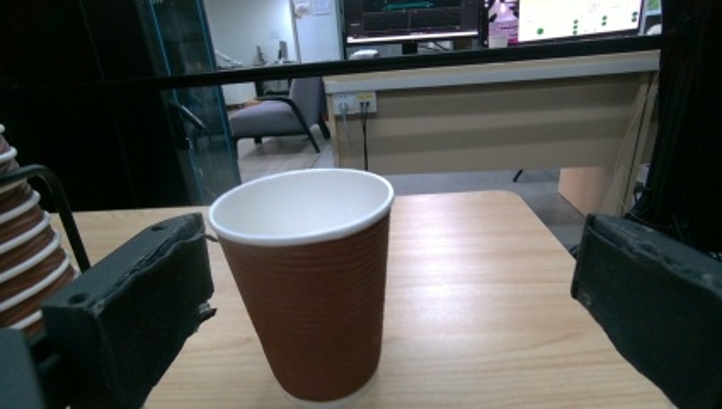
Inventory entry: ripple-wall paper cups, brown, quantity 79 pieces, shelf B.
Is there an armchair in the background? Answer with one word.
Yes

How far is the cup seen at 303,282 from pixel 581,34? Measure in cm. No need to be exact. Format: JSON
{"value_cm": 190}

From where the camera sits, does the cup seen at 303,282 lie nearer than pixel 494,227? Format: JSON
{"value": true}

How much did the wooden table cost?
I can't tell from the photo how much the table cost.

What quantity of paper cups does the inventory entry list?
The entry lists 79 pieces.

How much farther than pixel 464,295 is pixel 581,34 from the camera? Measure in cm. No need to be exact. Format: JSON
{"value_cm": 131}

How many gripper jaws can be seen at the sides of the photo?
There are two gripper jaws in view.

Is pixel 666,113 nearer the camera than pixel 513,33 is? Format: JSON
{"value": true}

